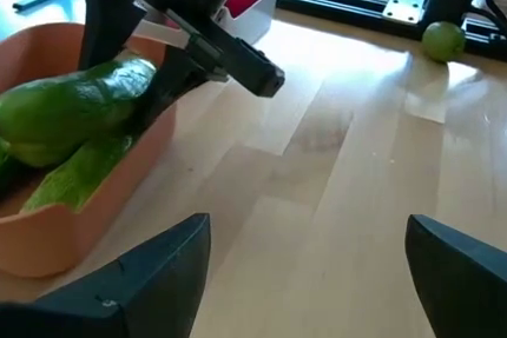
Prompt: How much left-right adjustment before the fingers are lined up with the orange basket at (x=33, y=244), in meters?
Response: Left 0.146 metres

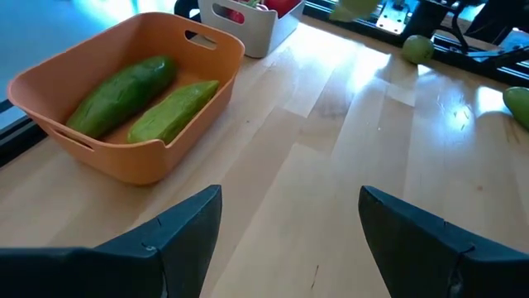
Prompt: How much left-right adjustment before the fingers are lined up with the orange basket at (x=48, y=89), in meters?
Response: Left 0.220 metres

